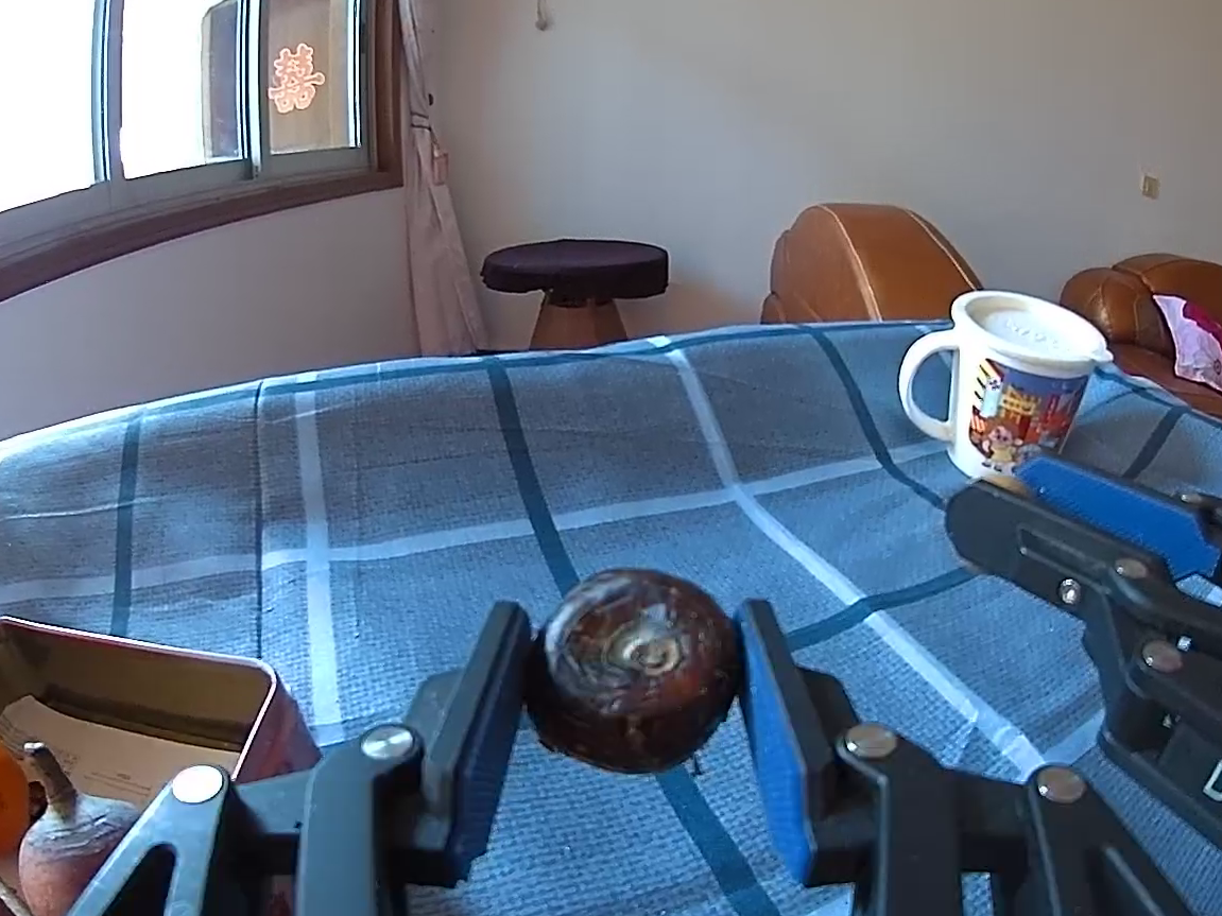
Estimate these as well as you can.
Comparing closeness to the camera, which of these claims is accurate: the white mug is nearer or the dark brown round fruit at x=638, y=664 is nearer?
the dark brown round fruit is nearer

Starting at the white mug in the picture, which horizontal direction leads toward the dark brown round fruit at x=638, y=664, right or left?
left

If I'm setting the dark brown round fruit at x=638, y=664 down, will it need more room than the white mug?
no

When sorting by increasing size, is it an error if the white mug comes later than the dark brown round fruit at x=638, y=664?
no

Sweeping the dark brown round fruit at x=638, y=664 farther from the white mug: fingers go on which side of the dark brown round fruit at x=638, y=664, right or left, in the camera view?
right

